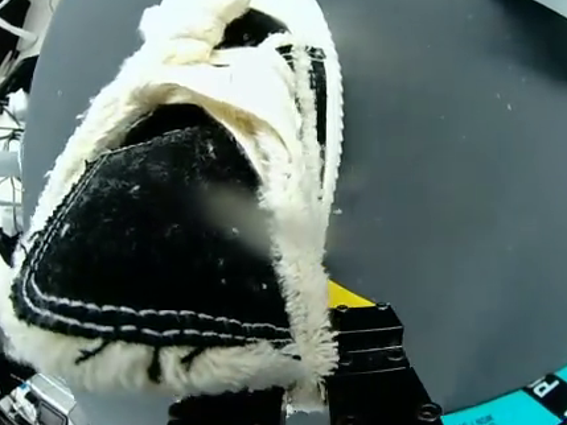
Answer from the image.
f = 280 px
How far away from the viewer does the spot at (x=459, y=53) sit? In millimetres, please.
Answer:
129 mm
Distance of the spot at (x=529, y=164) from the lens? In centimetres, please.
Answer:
13.5 cm
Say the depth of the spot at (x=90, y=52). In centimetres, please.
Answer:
14.8 cm
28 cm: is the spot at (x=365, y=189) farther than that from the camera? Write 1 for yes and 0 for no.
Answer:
0
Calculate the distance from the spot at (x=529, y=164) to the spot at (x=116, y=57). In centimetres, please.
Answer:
29.7 cm
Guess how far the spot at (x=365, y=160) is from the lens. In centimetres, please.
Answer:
14.5 cm
